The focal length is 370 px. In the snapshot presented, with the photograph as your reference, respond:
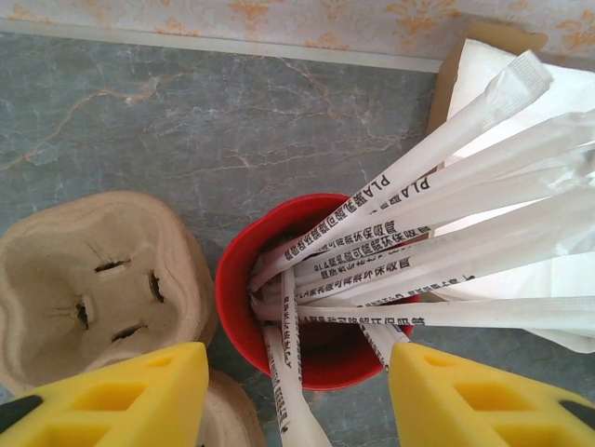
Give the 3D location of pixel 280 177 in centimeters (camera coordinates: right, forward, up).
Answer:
(-1.1, 30.7, 3.9)

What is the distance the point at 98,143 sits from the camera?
309 mm

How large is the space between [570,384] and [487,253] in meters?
0.239

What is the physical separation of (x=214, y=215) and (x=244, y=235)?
127mm

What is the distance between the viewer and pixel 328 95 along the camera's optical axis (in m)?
0.322

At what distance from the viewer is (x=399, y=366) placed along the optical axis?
0.086 metres

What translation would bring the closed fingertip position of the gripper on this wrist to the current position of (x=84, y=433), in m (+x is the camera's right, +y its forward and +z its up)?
(-0.035, -0.035, 0.001)

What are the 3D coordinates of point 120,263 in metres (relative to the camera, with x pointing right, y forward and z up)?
(-0.111, 0.235, -0.025)

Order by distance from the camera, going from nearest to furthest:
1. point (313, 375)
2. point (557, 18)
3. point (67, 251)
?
point (313, 375), point (67, 251), point (557, 18)

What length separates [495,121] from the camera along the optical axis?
0.124 metres

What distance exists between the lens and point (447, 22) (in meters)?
0.304

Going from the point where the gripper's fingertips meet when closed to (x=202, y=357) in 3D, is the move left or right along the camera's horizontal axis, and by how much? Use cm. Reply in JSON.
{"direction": "left", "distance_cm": 2.3}

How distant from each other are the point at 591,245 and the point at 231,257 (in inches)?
5.58

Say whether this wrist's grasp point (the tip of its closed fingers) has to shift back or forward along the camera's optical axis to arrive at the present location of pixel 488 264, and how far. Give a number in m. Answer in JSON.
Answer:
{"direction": "forward", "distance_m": 0.035}

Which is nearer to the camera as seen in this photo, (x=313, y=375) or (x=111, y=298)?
(x=313, y=375)

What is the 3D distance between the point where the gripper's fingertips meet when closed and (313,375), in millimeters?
98

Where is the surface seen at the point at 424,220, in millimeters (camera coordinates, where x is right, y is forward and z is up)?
(55, 152, 2)

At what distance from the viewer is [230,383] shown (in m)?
0.224

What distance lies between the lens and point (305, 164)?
30.9cm

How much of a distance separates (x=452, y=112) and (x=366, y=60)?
0.102 metres

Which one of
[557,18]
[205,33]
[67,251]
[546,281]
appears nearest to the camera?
[67,251]

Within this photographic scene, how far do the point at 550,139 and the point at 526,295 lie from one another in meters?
0.177

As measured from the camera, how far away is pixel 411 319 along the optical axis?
161 millimetres

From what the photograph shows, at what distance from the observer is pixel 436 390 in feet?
0.218

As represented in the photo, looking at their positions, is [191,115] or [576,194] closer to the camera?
[576,194]

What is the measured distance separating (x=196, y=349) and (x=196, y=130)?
0.260 metres
